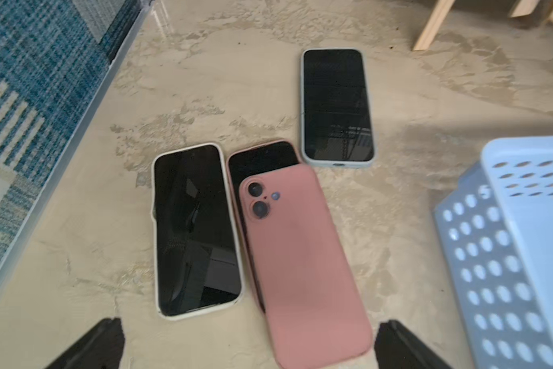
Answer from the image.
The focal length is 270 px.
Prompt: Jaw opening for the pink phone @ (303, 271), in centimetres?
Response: 7.3 centimetres

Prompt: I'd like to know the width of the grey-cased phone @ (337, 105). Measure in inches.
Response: 2.8 inches

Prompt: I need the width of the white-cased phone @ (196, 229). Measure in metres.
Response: 0.073 metres

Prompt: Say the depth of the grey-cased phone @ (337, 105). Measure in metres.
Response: 0.287 metres

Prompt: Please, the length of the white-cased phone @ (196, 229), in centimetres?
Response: 14.7 centimetres

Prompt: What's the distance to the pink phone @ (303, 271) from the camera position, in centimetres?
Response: 21.7 centimetres

